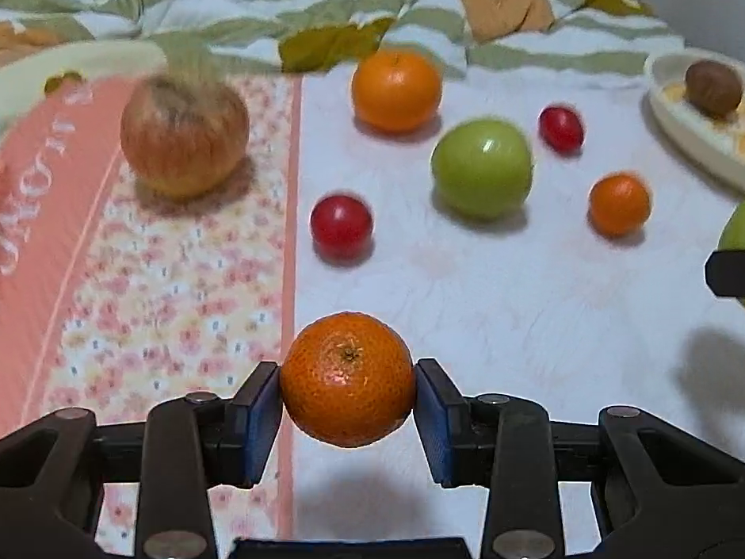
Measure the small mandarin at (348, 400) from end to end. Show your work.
Real size ≈ 3.2 cm
Edges: (348, 312), (348, 448)
Apparent size = 448 - 312 = 136 px
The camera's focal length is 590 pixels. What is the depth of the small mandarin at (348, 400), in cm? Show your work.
Depth = focal length · real size / apparent size = 590 · 3.2 / 136 = 13.9 cm
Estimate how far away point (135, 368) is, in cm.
24.0
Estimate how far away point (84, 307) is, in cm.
26.2
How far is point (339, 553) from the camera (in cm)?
6.3
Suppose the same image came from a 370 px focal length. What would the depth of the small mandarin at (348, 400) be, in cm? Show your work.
Depth = focal length · real size / apparent size = 370 · 3.2 / 136 = 8.7 cm
